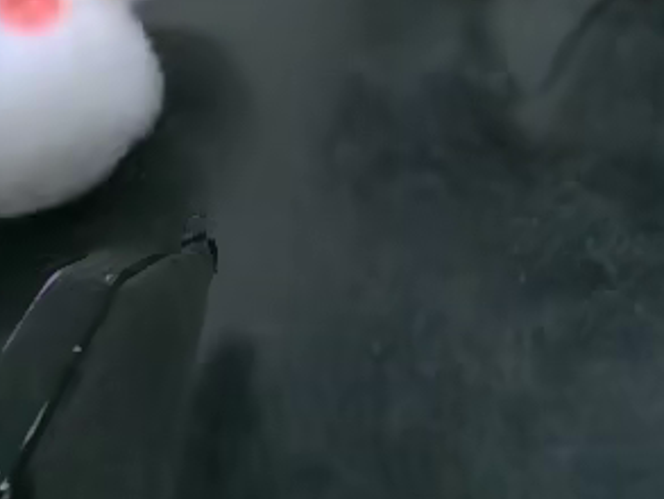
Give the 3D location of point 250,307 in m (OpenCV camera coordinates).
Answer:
(-0.010, 0.007, 0.116)

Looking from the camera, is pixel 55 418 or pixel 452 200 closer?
pixel 55 418

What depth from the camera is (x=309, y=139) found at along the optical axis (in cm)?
12.6

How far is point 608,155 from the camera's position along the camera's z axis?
11.6 cm

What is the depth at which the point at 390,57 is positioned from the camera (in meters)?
0.130

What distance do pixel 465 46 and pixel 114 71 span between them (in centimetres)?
4.9

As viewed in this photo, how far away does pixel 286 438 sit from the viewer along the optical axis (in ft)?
0.351

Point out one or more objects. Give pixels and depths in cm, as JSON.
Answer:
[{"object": "black fabric", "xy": [481, 227], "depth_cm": 11.5}]

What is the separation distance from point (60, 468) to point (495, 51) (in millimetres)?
85

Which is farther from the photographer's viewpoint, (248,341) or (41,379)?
(248,341)

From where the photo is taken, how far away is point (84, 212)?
0.417 feet

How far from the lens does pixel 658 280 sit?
106 millimetres

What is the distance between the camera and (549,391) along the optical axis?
4.06 inches

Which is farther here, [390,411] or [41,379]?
[390,411]

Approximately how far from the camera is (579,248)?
111mm

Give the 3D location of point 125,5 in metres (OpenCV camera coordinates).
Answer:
(-0.029, -0.035, 0.129)

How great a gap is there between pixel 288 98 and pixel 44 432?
0.244 ft
